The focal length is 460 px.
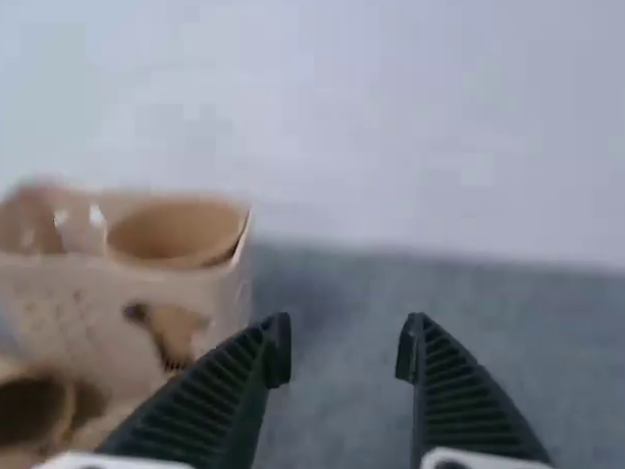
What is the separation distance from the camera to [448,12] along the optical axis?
365 mm

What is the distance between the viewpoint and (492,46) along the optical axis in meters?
0.379

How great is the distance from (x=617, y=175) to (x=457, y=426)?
18.28 inches

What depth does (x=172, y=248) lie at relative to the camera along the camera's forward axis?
296 millimetres

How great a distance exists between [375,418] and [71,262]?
0.236 meters

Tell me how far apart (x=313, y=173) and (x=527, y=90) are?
0.209 m

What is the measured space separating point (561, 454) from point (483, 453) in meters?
0.319

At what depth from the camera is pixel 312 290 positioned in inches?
17.62

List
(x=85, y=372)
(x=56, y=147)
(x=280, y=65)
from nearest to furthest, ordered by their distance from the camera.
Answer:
(x=85, y=372)
(x=280, y=65)
(x=56, y=147)

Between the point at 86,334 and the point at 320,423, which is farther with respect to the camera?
the point at 320,423

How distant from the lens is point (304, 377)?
1.209 ft

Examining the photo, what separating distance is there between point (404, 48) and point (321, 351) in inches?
10.39

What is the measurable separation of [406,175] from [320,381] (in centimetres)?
21.9

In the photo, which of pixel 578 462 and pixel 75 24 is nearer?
pixel 578 462

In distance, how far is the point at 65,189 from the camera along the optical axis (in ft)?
0.960

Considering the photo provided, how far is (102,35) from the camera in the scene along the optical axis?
15.44 inches

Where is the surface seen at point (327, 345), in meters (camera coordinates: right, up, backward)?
(0.013, -0.095, -0.395)

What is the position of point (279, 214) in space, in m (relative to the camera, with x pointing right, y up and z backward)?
(-0.036, 0.022, -0.503)

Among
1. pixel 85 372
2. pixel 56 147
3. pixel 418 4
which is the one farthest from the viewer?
pixel 56 147

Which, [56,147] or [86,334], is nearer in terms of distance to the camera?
[86,334]

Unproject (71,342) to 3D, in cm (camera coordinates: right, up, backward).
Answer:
(-14.7, -6.6, -28.7)

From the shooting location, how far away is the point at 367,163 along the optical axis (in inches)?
17.90

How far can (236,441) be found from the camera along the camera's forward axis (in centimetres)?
8.4
